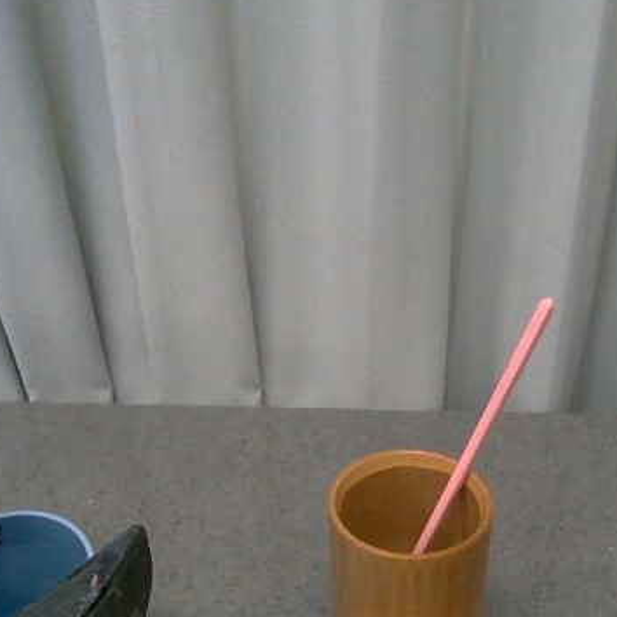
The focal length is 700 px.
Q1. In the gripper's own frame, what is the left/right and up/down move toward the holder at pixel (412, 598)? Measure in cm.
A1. right by 1.3 centimeters, down by 17.4 centimeters

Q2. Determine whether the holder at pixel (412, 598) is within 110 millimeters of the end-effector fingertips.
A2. no

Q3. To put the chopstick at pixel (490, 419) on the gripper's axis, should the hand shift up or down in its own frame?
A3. down

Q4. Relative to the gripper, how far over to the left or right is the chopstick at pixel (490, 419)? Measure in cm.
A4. right by 5.4 centimeters

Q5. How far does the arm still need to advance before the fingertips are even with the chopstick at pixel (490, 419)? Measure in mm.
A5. about 218 millimeters

